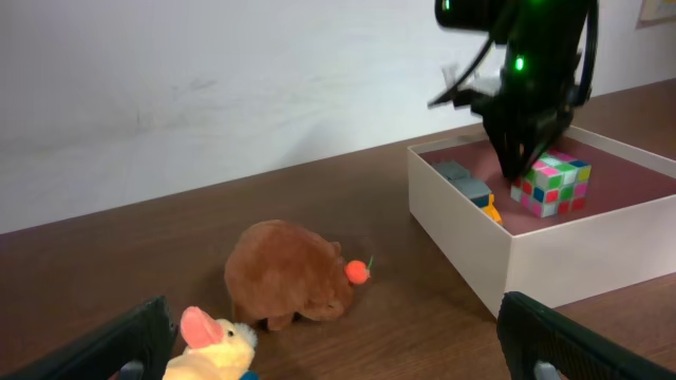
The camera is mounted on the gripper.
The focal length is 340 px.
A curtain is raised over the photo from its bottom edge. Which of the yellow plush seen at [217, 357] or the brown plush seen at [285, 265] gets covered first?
The yellow plush.
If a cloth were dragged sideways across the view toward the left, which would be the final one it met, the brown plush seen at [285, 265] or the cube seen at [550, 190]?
The brown plush.
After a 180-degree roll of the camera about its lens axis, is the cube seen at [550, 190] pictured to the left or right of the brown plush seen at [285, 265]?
Left.
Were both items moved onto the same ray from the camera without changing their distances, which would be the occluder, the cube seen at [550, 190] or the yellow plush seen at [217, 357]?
The yellow plush.
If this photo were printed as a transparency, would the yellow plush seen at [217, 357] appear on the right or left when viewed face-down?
Right.
